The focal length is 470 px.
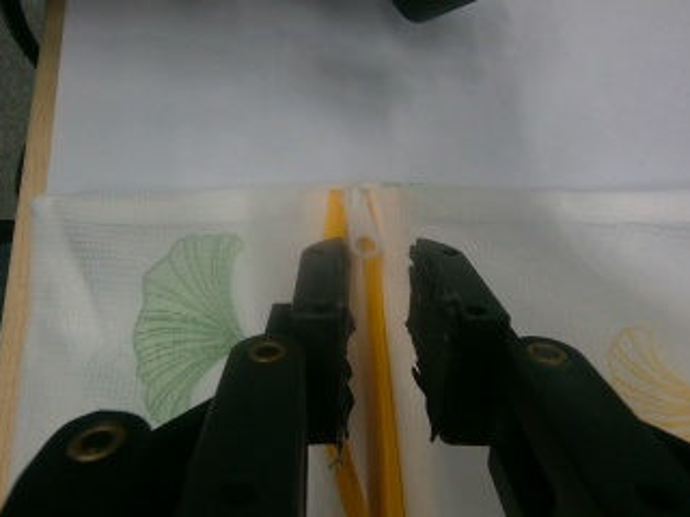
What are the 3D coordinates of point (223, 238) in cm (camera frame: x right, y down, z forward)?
(-3.8, -0.6, 14.3)

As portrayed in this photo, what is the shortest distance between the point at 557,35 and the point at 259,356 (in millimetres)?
176

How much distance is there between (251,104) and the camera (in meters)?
0.161

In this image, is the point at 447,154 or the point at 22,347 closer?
the point at 22,347

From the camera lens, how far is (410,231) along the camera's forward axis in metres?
0.149

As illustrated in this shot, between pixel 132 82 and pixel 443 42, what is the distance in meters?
0.114

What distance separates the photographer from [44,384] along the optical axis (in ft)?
0.418

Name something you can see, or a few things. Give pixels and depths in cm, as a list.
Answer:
- orange zipper (376, 332): 12.4 cm

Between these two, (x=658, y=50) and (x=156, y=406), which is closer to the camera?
(x=156, y=406)

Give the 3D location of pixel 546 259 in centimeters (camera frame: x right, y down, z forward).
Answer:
(6.4, 0.0, 15.0)

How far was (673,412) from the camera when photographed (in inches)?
5.39

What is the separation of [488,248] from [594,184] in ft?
0.153

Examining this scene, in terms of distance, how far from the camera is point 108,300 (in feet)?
0.443

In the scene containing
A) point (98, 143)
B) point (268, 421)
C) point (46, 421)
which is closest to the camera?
point (268, 421)

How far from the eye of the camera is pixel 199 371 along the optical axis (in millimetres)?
131

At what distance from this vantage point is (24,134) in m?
0.875

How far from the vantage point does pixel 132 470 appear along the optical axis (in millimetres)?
52

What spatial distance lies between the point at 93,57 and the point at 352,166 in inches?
3.94
